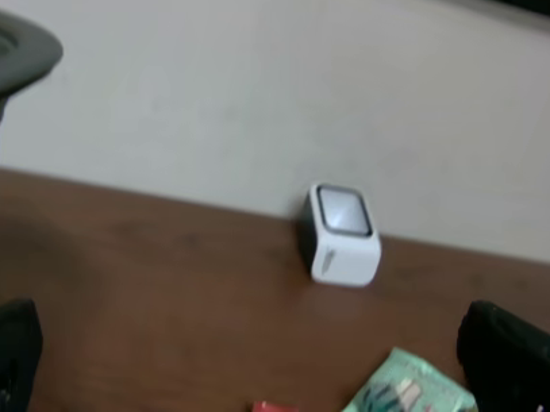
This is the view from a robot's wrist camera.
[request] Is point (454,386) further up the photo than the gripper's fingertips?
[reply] No.
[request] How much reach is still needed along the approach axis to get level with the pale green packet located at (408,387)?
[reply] That'd be 20 centimeters.
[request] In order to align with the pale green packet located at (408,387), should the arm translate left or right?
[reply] Pretty sure it's right.
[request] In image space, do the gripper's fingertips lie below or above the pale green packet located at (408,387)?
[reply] The gripper's fingertips appear above the pale green packet located at (408,387) in the picture.
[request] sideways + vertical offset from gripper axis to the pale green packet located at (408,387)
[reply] Move 15 centimeters to the right and 28 centimeters down.
